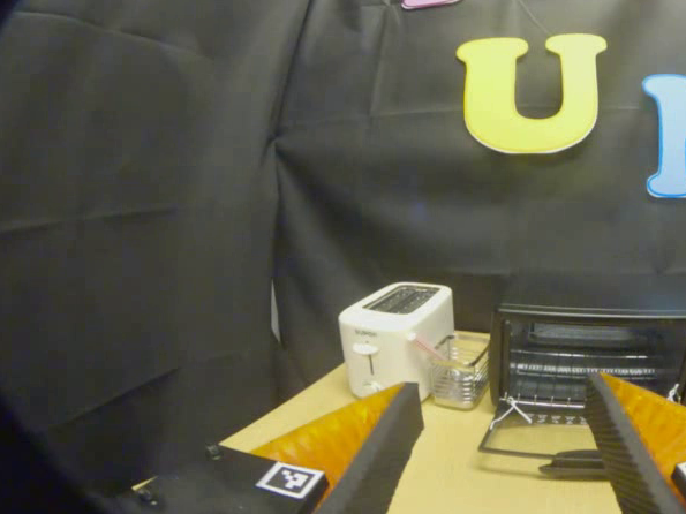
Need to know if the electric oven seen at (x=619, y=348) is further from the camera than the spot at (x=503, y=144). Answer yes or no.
No.
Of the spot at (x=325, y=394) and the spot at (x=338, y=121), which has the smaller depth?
The spot at (x=325, y=394).
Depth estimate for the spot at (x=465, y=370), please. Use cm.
52.2cm.
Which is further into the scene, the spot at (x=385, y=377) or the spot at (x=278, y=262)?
The spot at (x=278, y=262).
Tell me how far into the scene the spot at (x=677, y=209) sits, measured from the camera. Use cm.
50.7cm.
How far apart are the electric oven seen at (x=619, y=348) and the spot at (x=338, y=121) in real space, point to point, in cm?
87.4cm.
